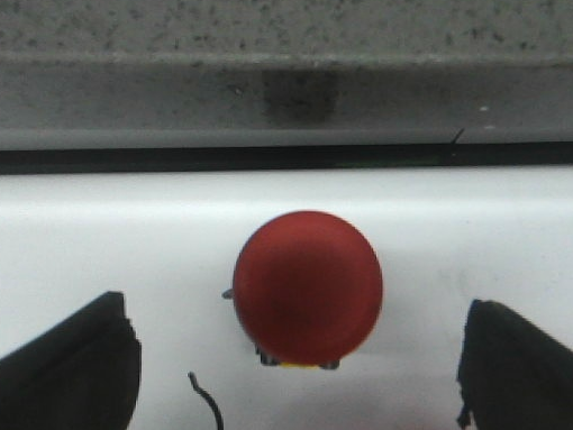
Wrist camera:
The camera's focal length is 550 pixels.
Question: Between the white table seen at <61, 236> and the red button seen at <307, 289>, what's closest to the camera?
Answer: The red button

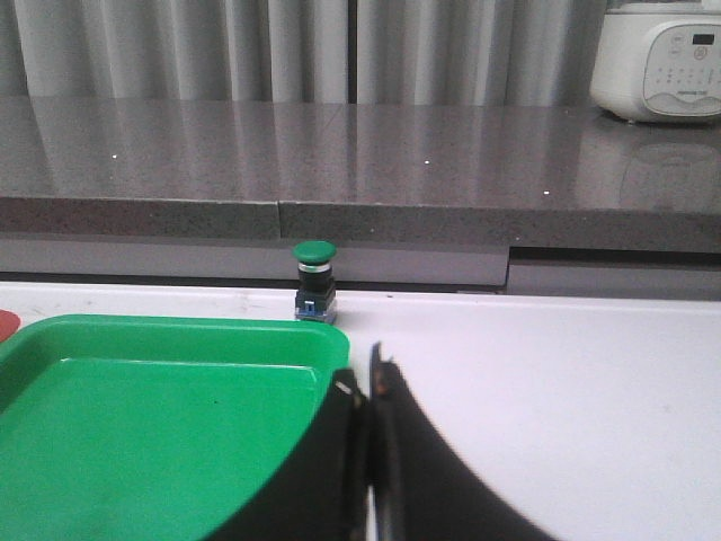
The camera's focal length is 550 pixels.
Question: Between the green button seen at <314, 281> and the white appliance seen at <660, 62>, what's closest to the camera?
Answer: The green button

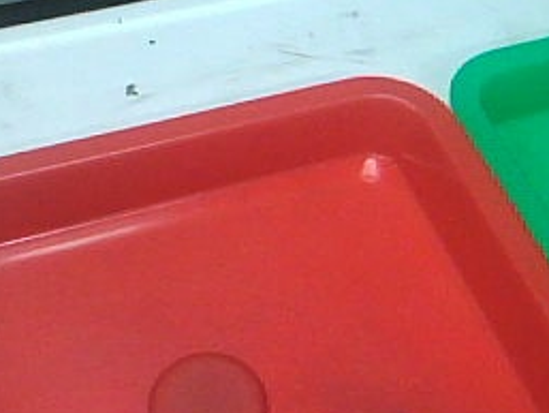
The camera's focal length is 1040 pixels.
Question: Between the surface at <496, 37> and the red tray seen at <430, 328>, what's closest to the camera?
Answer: The red tray seen at <430, 328>

